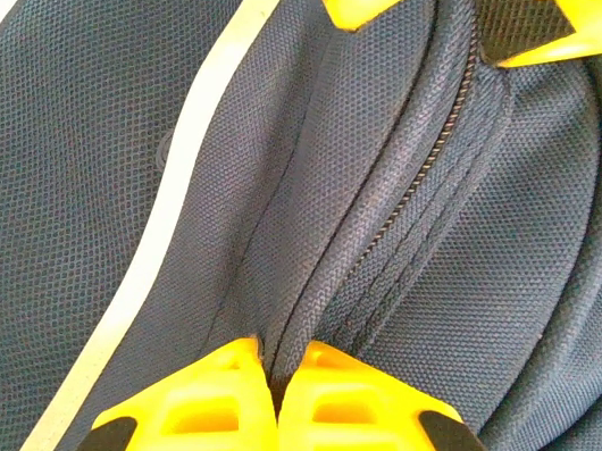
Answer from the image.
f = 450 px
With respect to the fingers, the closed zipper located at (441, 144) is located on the right.
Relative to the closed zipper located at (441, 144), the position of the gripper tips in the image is lower.
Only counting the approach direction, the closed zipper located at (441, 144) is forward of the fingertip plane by 0.2 in.
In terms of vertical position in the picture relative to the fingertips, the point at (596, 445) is further down.
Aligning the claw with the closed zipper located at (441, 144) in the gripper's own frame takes 1.1 in right and 1.8 in up.
